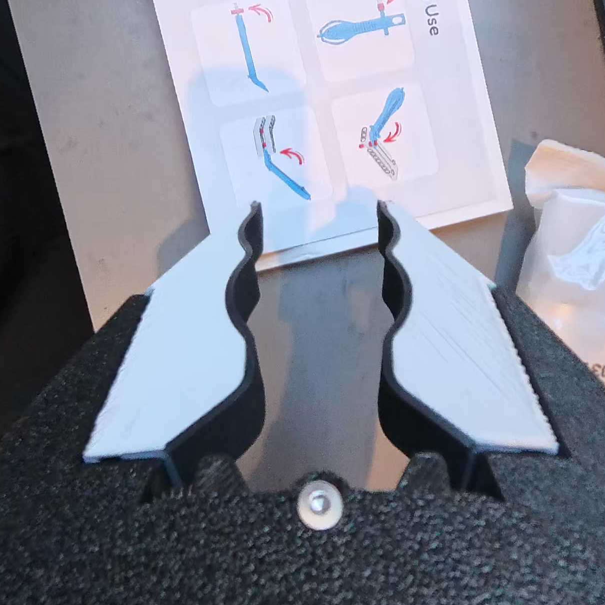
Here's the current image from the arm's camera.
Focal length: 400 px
the depth at the spot at x=272, y=12?
[a] 156 mm
[b] 77 mm
[a]
the depth at the spot at x=258, y=230?
[a] 128 mm
[b] 233 mm
[a]
the depth at the spot at x=303, y=115?
[a] 165 mm
[b] 87 mm
[a]
the depth at the spot at x=29, y=44?
[a] 273 mm
[b] 159 mm
[b]
